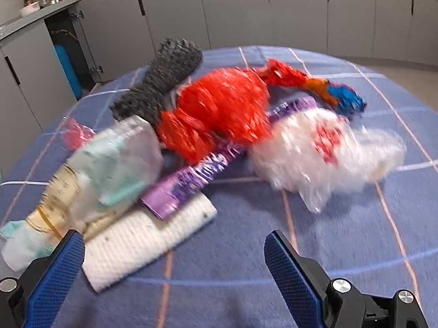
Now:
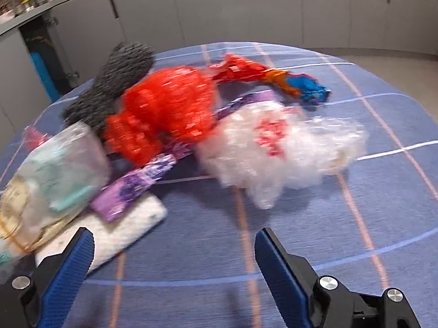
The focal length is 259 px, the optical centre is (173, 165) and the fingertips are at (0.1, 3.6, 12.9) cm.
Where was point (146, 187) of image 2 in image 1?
[200, 185]
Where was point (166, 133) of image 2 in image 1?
[217, 133]
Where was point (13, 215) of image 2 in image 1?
[58, 208]
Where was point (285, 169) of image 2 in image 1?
[336, 175]
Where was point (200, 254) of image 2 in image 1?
[250, 255]
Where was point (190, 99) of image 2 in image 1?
[246, 101]
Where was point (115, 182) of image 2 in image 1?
[166, 179]
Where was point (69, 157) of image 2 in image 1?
[126, 151]
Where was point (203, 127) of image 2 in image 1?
[259, 129]
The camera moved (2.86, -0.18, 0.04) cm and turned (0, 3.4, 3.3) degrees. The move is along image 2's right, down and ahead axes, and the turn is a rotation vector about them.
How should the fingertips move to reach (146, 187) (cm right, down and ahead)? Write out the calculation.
Same point in image 1: (200, 185)
Lens distortion: small
Without the rotation = (200, 185) rotated by (0, -3.4, -3.3) degrees = (186, 184)
Disparity in x = 186 − 146 = 40 px
Pixels from centre = 186 − 173 = 13 px
Depth = (focal length × move right − pixels from centre × move ahead) ÷ disparity = (259 × 2.86 − 13 × 0.04) ÷ 40 = (740.74 − 0.52) ÷ 40 = 740.22 ÷ 40 = 18.5 cm
Right of the camera = (x − centre x) × depth ÷ focal length = (146 − 173) × 18.5 ÷ 259 = -1.9 cm
Down from the camera = (y − centre y) × depth ÷ focal length = (187 − 165) × 18.5 ÷ 259 = 1.6 cm
From the fingertips = (right, down, depth) − fingertips = (-1.9, 1.6, 18.5) − (0.1, 3.6, 12.9) = (-2.0, -2.0, 5.6) cm
Between the fingers? no
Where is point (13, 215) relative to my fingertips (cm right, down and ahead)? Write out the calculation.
Same point in image 1: (58, 208)
Lens distortion: too large to triangulate
Depth by eye ≈ 15.4 cm
Right of the camera ≈ -11.3 cm
Down from the camera ≈ 3.5 cm
From the fingertips = (right, down, depth) − fingertips = (-11.3, 3.5, 15.4) − (0.1, 3.6, 12.9) = (-11.4, -0.1, 2.5) cm
Between the fingers? no
